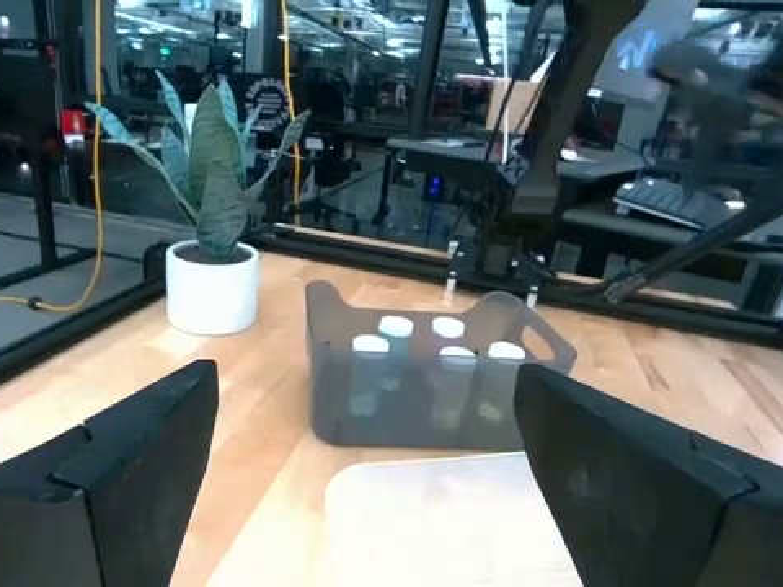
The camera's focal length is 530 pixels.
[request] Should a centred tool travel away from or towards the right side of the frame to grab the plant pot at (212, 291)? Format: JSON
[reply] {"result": "away from"}
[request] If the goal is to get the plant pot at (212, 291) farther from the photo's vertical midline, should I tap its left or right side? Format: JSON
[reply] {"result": "right"}
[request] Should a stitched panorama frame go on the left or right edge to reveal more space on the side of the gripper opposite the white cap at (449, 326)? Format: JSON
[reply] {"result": "left"}
